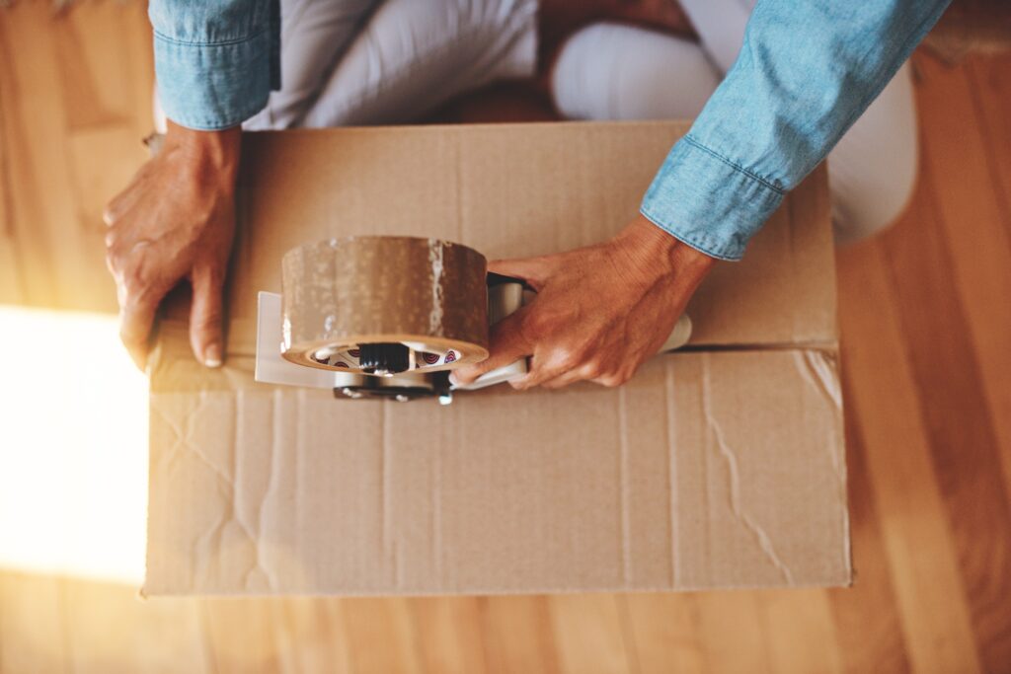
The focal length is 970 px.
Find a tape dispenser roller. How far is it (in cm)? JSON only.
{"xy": [388, 319], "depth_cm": 54.4}
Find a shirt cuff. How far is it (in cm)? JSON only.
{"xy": [709, 200], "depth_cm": 68.0}
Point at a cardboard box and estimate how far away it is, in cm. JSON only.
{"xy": [504, 452], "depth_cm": 73.3}
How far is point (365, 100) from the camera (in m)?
0.831
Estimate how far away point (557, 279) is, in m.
0.693
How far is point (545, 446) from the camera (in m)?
0.735
